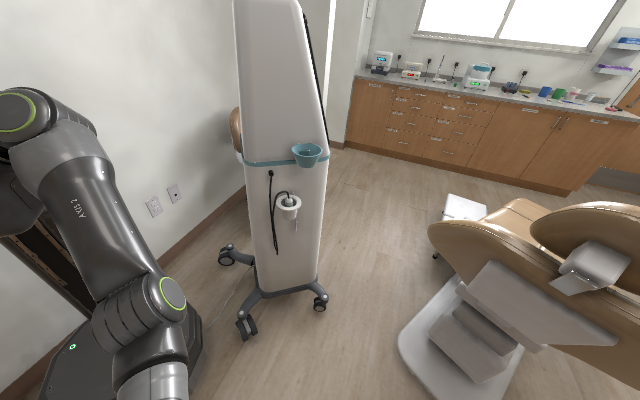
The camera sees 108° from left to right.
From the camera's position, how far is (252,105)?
69.3cm

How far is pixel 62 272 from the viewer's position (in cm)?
70.8

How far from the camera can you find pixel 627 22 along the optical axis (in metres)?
2.100

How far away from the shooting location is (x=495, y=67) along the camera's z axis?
8.400ft

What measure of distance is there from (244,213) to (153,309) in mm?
1730

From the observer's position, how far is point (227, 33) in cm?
148.6

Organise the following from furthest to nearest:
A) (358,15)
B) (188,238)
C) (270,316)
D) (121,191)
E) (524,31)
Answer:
(524,31) → (358,15) → (188,238) → (270,316) → (121,191)

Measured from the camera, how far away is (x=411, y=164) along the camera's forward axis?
2942 millimetres

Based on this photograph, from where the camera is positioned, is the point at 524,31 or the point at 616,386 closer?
the point at 616,386

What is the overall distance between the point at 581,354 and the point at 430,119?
7.784 feet

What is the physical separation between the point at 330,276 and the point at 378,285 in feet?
1.063

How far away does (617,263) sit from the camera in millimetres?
422

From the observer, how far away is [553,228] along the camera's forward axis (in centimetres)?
50.6

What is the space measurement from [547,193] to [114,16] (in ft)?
12.698

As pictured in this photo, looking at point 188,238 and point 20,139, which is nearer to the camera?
point 20,139

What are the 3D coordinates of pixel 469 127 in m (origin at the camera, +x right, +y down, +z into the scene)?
(1.605, -0.779, 2.491)

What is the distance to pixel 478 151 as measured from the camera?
259.0cm

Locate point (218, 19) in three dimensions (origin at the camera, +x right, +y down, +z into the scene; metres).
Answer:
(-0.610, -1.085, 1.394)

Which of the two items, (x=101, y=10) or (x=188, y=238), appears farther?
(x=188, y=238)

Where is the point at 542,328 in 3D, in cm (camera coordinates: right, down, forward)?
(64.7, 37.4, 67.5)

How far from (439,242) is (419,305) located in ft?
2.495

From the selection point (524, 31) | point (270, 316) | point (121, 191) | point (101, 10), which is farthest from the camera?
point (524, 31)

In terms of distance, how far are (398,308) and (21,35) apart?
6.507 ft
